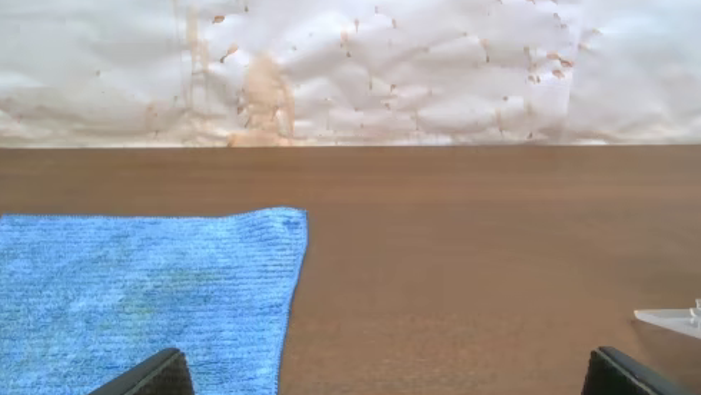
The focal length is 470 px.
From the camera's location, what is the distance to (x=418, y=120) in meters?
0.600

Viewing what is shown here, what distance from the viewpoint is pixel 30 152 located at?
0.608 meters

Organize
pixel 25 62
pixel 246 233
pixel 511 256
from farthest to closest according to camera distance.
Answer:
1. pixel 25 62
2. pixel 246 233
3. pixel 511 256

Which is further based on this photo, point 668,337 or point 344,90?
point 344,90

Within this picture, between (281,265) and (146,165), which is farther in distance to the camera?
(146,165)

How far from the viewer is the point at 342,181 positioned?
0.528 meters

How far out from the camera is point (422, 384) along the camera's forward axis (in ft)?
0.943

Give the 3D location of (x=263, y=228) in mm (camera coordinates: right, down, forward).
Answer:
(-80, 29, 436)

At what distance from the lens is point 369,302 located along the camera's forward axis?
352 millimetres

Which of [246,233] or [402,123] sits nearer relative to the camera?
[246,233]

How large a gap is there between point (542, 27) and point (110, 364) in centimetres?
55.0

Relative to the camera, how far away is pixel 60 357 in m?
0.310

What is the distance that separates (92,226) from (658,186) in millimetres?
592

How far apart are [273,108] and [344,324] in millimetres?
345

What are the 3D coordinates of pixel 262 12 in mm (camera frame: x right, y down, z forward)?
(-101, -214, 546)

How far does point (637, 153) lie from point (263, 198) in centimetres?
47.2

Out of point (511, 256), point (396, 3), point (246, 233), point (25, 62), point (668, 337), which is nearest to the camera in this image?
point (668, 337)

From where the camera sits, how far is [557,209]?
1.528 feet

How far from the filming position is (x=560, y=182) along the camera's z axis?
51.6 cm

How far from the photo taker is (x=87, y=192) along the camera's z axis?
51.3 cm

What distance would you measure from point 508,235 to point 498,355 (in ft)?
0.487

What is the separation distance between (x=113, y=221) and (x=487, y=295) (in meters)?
0.352

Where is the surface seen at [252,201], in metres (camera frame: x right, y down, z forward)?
(-0.101, 0.004, 0.491)
